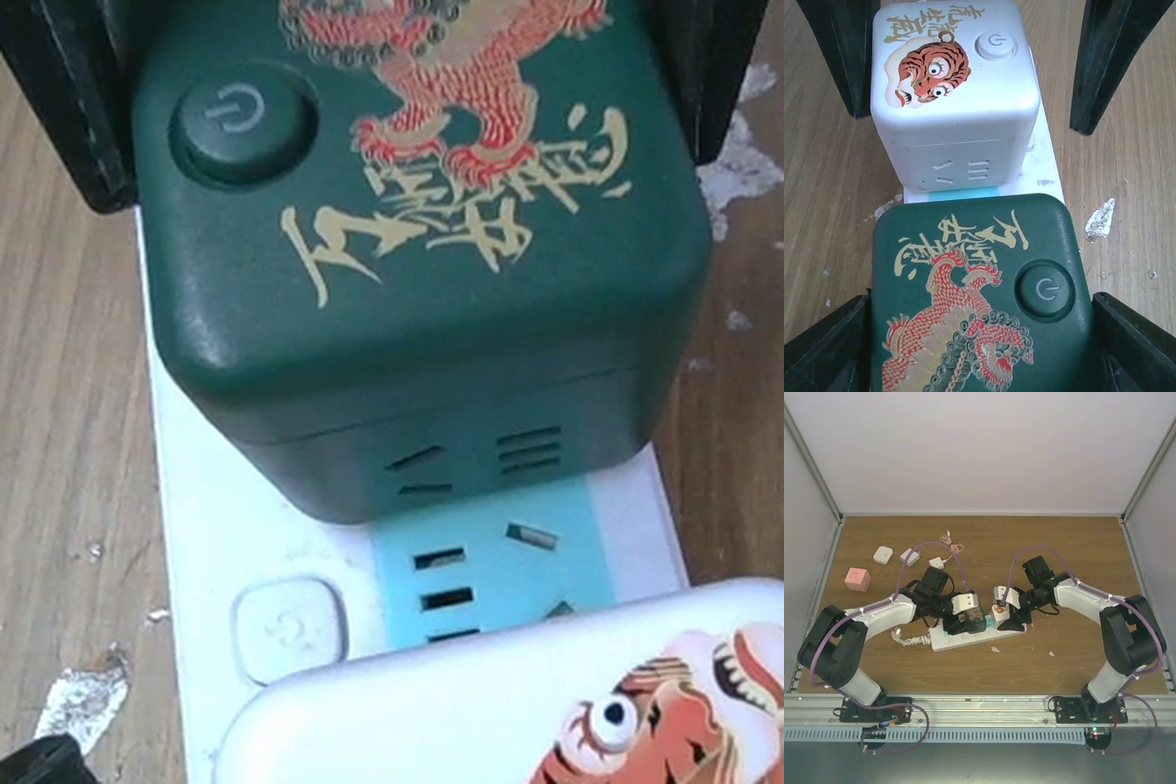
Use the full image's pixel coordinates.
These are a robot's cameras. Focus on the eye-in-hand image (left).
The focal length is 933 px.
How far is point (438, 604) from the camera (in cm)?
13.7
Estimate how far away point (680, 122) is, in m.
0.10
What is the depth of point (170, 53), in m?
0.10
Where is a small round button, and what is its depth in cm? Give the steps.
Location: (288, 625)
Opposite edges: (237, 643), (341, 610)
Size in the image = sqrt((341 - 237)^2 + (643 - 610)^2) = 109 px
Real size: about 1.6 cm
Depth = focal length * real size / size in the image = 933 * 1.6 / 109 = 13.7 cm
